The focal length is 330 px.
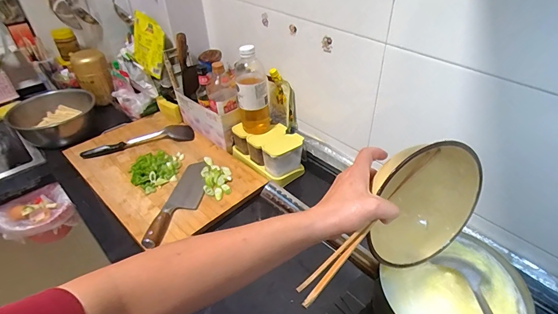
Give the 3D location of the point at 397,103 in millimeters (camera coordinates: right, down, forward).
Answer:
(258, -117, 712)

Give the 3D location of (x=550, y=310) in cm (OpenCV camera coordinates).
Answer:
(52.6, 29.7, 62.1)

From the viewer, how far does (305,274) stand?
667 millimetres

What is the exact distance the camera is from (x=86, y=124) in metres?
1.05

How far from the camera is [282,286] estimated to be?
26.27 inches

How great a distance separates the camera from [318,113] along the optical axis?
99.5cm

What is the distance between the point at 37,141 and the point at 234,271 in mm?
956

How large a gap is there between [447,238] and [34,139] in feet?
3.63

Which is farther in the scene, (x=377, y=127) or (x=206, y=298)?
(x=377, y=127)

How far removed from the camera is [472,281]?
45.1 cm

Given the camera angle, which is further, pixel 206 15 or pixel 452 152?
pixel 206 15

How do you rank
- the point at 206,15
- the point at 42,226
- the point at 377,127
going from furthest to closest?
the point at 206,15 > the point at 42,226 > the point at 377,127

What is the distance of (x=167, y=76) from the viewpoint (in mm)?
1058

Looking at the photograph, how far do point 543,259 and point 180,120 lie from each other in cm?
100.0

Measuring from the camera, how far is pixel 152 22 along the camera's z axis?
0.98m

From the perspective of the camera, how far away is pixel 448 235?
1.512ft

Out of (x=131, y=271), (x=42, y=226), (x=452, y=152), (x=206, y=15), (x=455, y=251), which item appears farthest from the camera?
(x=206, y=15)

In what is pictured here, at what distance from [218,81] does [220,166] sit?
0.23 m

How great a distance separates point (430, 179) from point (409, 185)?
0.03m

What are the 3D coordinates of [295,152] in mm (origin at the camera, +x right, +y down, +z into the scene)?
(45, -11, 885)

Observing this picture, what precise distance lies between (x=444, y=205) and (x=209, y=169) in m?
0.61

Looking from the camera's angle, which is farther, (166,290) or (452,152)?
(452,152)

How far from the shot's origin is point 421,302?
1.459ft
